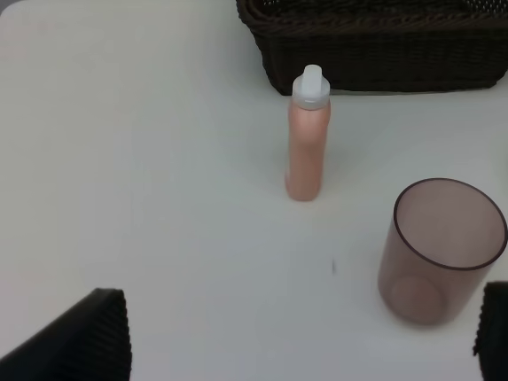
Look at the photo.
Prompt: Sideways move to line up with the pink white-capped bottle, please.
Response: Right 0.013 meters.

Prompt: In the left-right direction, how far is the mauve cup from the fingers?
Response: Right 0.112 meters.

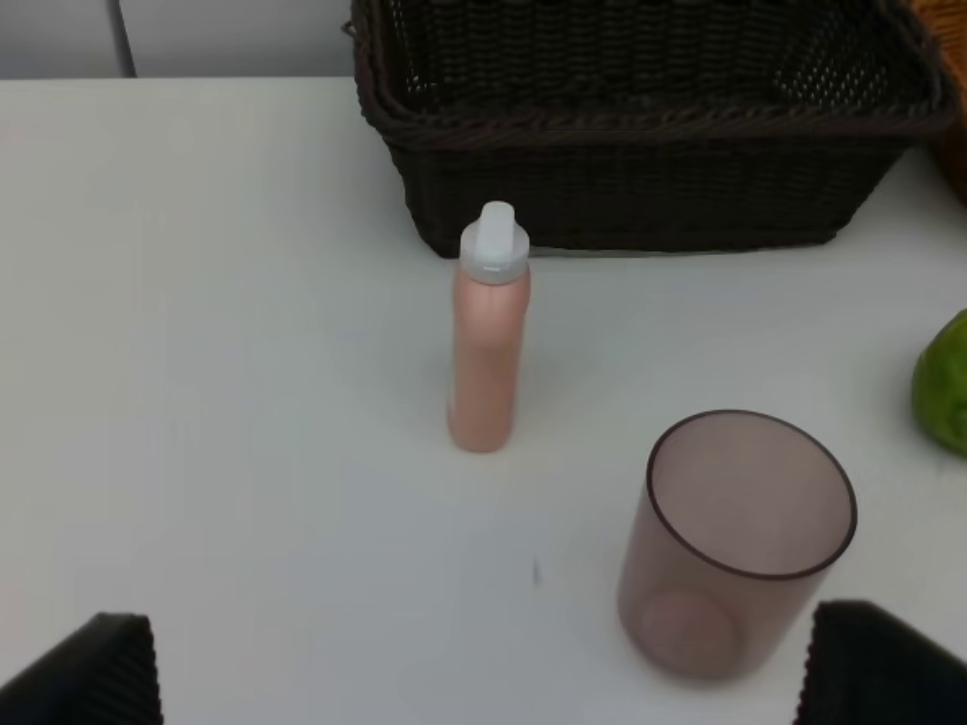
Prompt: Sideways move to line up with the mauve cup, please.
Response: Right 0.111 meters.

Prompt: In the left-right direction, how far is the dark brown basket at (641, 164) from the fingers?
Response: Right 0.093 meters.

